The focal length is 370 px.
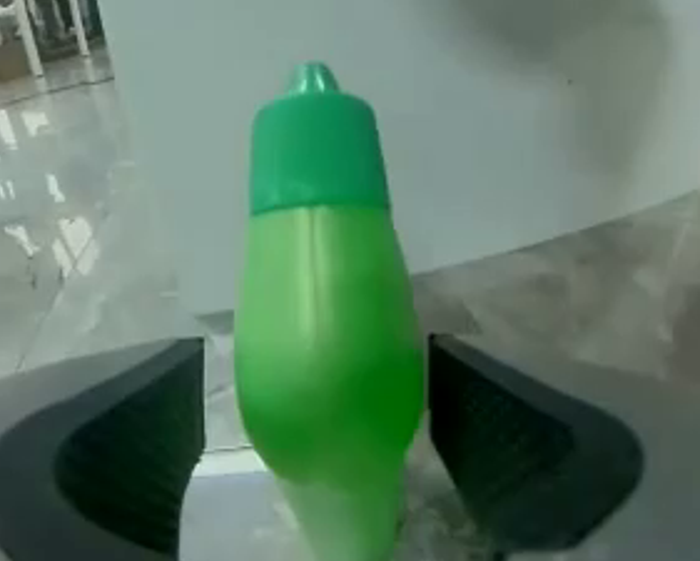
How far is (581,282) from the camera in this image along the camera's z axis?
343mm

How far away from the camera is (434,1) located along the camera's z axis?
20.5cm

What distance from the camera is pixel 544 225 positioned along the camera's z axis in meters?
0.371

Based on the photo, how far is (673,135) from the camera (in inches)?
13.07

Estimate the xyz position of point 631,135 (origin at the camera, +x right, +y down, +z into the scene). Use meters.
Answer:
(0.293, -0.126, 0.320)

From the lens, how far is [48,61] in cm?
263.3

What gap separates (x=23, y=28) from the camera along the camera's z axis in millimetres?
1619

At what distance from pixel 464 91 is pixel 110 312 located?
38.9cm

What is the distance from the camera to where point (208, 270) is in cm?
31.6

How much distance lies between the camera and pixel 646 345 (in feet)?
0.935

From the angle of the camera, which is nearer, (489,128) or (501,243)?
(489,128)

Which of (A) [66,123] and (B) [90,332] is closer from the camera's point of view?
(B) [90,332]

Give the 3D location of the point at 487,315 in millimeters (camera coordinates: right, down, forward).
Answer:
(117, 33, 329)

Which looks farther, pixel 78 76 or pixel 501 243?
pixel 78 76

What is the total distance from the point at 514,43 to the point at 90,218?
1.903 feet

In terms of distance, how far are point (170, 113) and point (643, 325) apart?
41.8 cm

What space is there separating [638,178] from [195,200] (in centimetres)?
45.6

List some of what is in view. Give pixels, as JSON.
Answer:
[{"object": "bottle", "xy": [330, 312]}]
